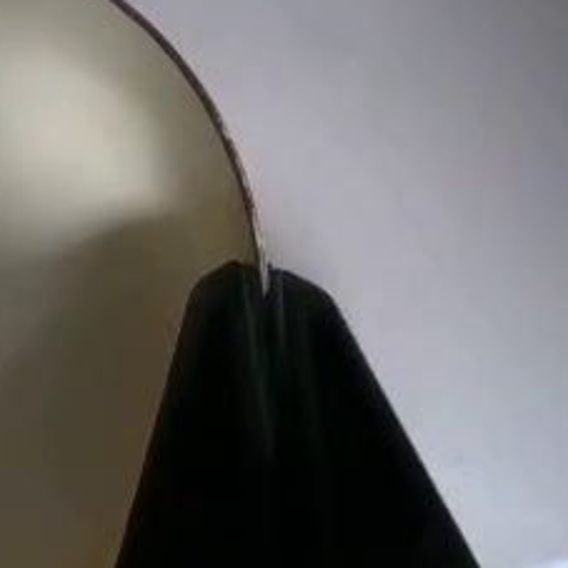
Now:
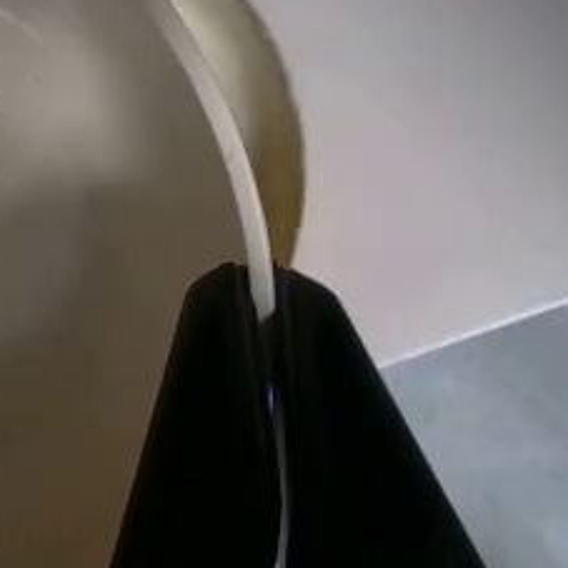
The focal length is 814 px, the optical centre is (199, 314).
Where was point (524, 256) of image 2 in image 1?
[560, 475]
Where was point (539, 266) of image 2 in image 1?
out of view
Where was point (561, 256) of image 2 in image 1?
out of view
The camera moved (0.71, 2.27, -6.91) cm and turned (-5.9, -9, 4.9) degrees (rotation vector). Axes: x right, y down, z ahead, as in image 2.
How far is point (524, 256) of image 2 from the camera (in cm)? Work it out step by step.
Same point in image 1: (560, 475)
Lens distortion: small
Corrected for the turn = (560, 475) rotated by (5.9, 9, -4.9) degrees = (730, 360)
Shift in x = 730 − 524 = 206 px
Pixels from centre = 730 − 199 = 531 px
Depth = (focal length × move right − pixels from centre × move ahead) ÷ shift = (814 × 0.71 − 531 × (-6.91)) ÷ 206 = (577.94 − (-3669.21)) ÷ 206 = 4247.15 ÷ 206 = 20.6 cm
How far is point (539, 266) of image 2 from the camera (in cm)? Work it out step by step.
Same point in image 1: out of view, so can't triangulate
Estimated depth ≈ 20.5 cm
